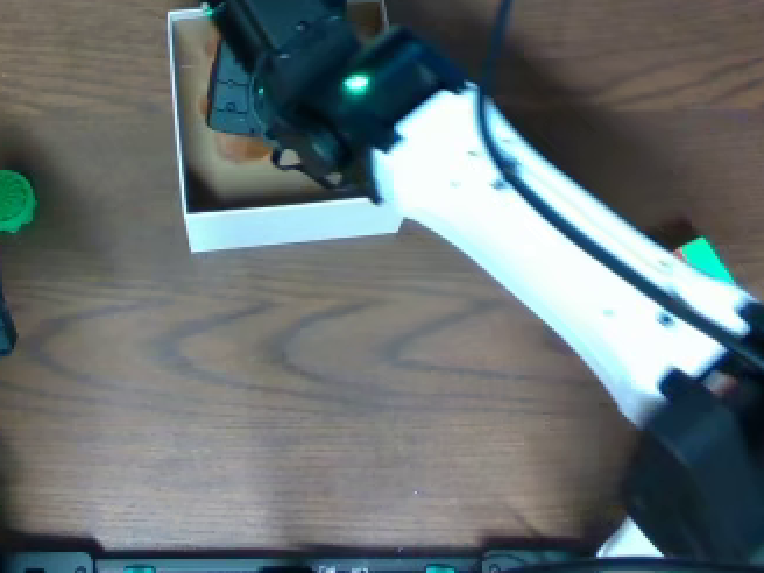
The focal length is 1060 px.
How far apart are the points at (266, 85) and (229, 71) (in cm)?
4.9
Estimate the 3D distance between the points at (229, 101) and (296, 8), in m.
0.138
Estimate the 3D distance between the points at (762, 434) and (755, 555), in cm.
5.2
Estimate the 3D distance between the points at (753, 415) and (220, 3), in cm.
34.1
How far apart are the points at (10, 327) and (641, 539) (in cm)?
38.4
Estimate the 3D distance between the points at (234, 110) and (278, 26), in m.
0.137
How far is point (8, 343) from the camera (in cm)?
65.4
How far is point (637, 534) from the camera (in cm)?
58.9
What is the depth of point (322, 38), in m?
0.594
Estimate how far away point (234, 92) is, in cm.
71.4
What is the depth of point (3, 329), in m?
0.649
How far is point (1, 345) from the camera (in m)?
0.655
